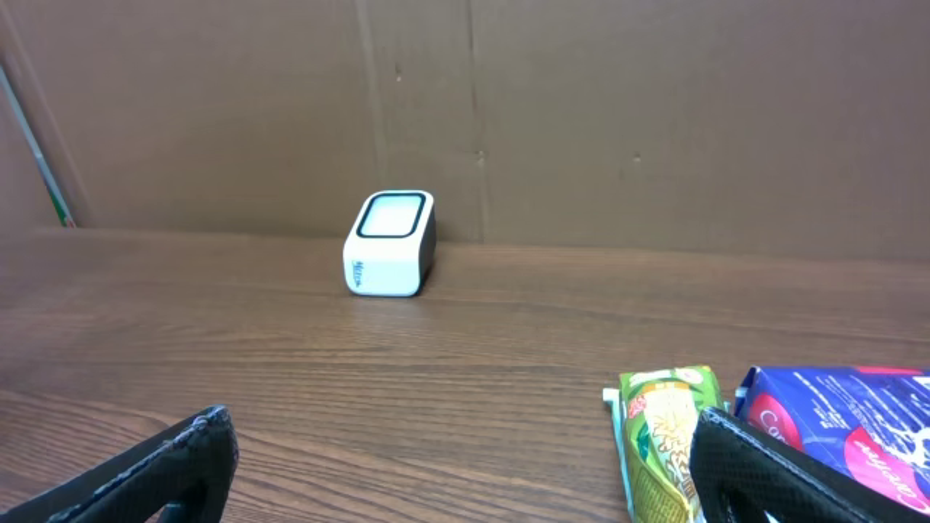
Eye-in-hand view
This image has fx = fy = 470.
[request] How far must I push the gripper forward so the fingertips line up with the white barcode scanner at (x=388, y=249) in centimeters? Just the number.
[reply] 40.9
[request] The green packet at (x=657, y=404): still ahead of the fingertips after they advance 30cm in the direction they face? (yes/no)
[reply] no
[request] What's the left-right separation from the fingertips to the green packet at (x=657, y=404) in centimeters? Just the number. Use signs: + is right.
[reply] 10.5
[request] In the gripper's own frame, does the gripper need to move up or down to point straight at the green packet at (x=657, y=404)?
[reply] down
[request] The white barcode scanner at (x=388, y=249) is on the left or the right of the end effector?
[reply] left
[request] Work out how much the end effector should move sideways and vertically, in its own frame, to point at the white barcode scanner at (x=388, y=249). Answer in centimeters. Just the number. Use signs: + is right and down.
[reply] (-8.3, 13.6)
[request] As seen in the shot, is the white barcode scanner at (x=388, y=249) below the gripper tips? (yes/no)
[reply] no
